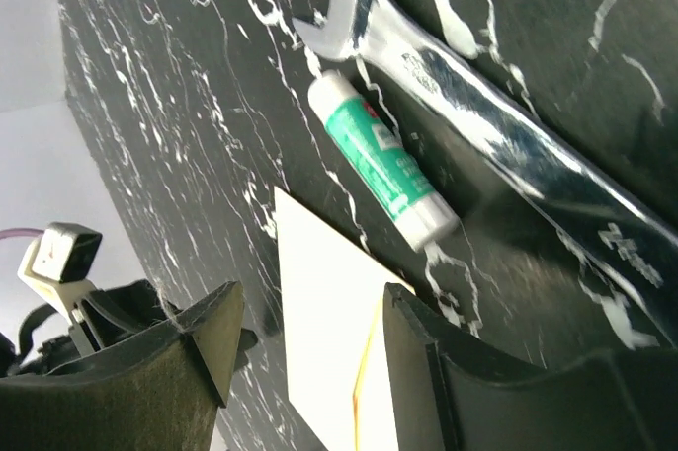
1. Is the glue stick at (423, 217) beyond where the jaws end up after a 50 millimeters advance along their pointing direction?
No
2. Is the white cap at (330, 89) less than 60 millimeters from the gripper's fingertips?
No
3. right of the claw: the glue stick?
Yes
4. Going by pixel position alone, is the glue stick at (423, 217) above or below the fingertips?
Above
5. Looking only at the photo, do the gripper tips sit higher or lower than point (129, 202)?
Lower
